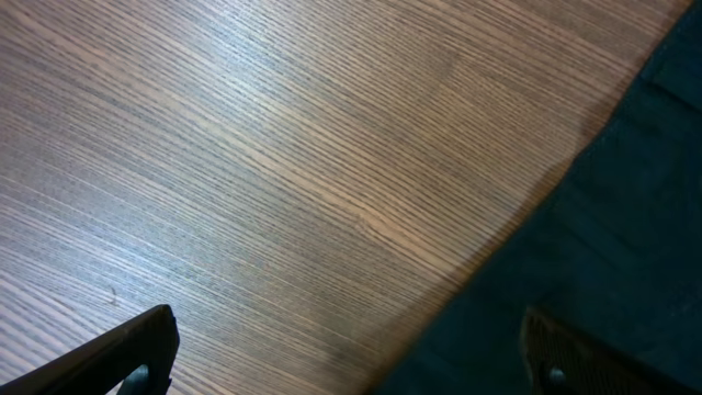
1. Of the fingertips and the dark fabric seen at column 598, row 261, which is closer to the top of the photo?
the dark fabric seen at column 598, row 261
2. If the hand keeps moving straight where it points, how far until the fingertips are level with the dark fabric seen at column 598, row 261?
8.3 cm
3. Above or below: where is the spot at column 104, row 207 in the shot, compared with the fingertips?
above
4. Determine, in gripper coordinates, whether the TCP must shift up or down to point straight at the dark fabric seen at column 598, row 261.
down
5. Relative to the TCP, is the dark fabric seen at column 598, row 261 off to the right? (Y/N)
Y
